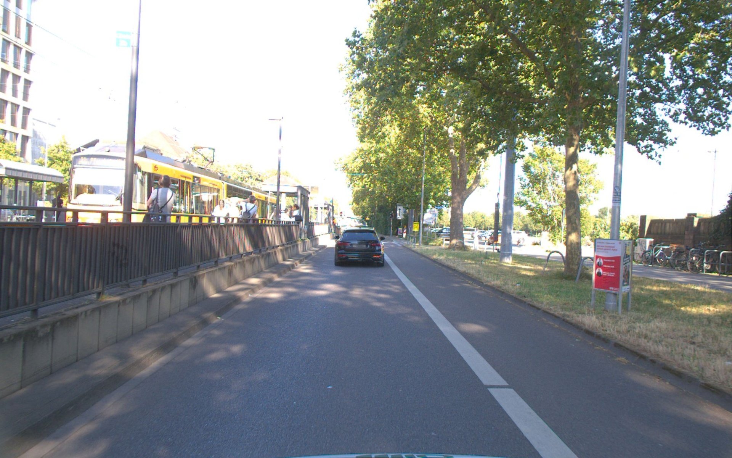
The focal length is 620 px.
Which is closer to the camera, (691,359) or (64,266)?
(64,266)

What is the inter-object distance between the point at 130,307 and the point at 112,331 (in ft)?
2.00

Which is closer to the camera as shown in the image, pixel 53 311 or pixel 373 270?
pixel 53 311

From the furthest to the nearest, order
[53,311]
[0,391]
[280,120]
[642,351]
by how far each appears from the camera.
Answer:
[280,120], [642,351], [53,311], [0,391]

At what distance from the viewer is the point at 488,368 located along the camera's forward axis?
6.70 m

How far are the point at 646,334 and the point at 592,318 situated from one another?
4.14 ft

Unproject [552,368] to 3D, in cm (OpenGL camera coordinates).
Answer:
(198, -150, -676)

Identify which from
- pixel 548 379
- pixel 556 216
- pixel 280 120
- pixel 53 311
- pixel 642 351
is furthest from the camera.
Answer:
pixel 556 216

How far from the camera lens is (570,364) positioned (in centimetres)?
704

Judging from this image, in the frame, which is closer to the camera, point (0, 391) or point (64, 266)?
point (0, 391)

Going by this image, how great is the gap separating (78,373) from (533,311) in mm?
8063

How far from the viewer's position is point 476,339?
8383mm

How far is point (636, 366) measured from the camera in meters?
6.97

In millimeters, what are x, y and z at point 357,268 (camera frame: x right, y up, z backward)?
(-504, -1425, -21064)

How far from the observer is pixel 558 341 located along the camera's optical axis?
27.6 ft

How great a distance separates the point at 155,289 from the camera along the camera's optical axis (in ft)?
26.9

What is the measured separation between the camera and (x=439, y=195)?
6148 cm

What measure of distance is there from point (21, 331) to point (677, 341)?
7161 mm

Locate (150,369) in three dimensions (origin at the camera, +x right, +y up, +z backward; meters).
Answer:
(-2.26, -1.40, -6.31)

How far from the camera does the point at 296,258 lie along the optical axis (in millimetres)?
24363

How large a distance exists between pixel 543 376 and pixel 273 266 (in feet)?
45.9

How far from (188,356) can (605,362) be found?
480cm

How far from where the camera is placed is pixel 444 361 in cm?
704
